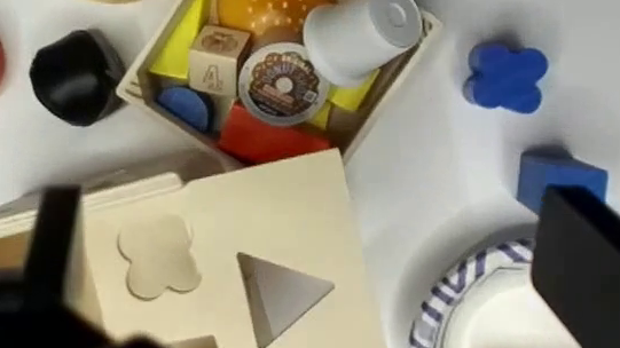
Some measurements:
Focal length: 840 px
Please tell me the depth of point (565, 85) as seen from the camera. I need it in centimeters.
53.8 cm.
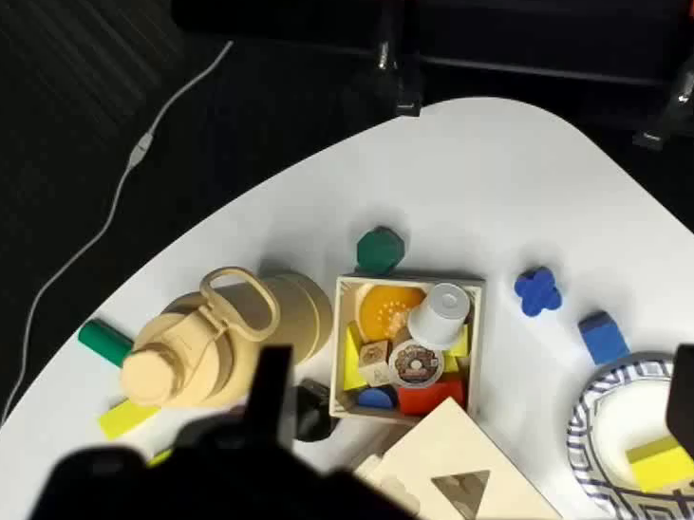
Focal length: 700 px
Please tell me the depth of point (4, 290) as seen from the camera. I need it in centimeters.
167.4 cm.
